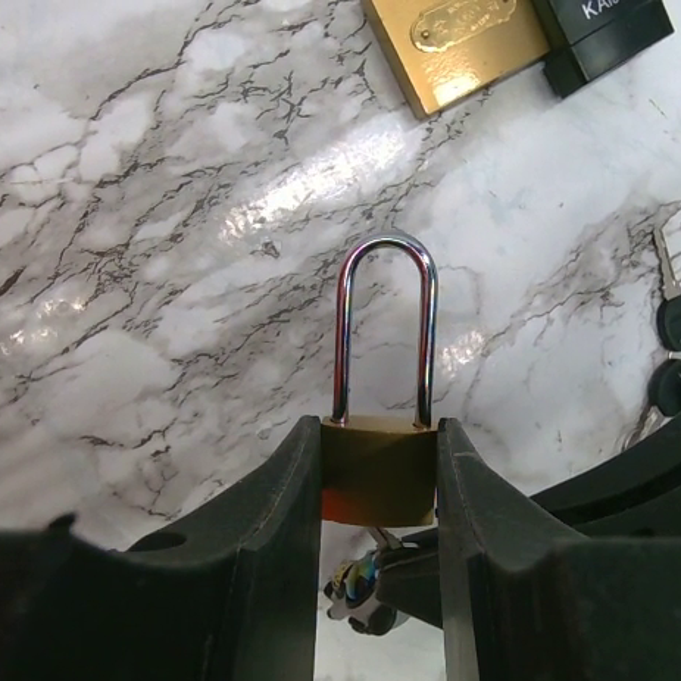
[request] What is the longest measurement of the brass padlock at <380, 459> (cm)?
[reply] 7.2
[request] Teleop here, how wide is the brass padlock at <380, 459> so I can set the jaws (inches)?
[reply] 1.0
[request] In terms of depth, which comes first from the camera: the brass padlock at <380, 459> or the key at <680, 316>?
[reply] brass padlock
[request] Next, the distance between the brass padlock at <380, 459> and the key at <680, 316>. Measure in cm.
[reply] 21.2
